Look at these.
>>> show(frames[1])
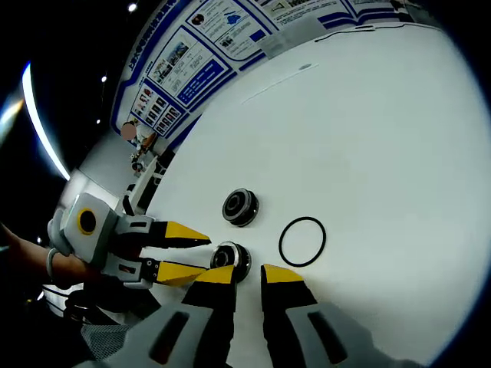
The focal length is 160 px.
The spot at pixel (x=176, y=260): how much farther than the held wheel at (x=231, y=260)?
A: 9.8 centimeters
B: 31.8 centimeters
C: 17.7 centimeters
A
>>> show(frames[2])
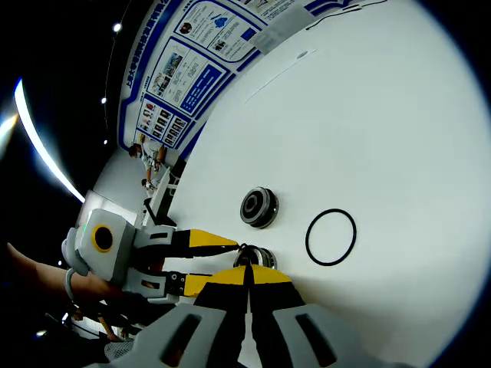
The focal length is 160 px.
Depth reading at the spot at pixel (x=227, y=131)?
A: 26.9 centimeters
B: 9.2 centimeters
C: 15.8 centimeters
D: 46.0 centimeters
D
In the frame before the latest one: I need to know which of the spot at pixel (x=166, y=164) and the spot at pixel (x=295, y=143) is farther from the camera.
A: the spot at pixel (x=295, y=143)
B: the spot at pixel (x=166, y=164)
B
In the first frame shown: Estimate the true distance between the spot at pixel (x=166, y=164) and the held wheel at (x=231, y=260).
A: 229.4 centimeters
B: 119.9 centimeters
A
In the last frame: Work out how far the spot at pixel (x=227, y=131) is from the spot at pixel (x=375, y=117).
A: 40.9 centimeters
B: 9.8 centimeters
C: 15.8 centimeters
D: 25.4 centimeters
A
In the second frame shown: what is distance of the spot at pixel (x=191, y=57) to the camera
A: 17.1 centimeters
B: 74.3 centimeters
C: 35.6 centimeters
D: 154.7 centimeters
D
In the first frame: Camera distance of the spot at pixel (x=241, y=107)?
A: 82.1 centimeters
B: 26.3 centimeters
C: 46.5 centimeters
C
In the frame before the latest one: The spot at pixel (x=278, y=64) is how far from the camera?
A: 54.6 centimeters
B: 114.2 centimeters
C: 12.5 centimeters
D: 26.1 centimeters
A
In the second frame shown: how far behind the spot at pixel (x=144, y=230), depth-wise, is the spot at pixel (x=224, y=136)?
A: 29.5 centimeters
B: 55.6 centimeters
A
